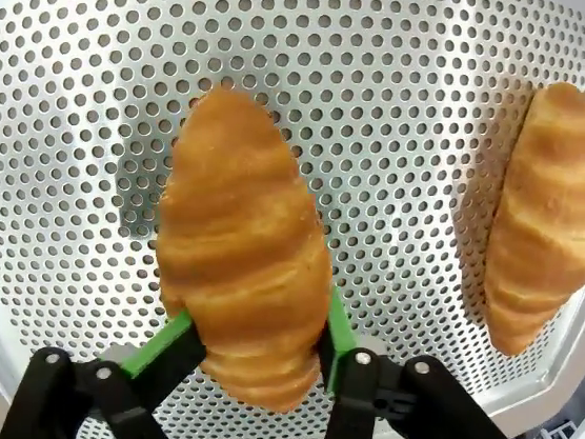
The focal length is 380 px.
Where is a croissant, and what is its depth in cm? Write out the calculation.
Location: (243, 256)
Edge pixels: (157, 245), (328, 253)
Size in pixels = √((328 - 157)² + (253 - 245)²) = 171 px
Physical size ≈ 5.5 cm
Distance from the camera = focal length × physical size / size in pixels = 380 × 5.5 / 171 = 12.2 cm
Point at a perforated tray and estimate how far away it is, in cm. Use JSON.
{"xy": [396, 59], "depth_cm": 13.4}
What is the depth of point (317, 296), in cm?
11.7
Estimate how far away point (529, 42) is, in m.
0.133
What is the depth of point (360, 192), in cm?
15.4
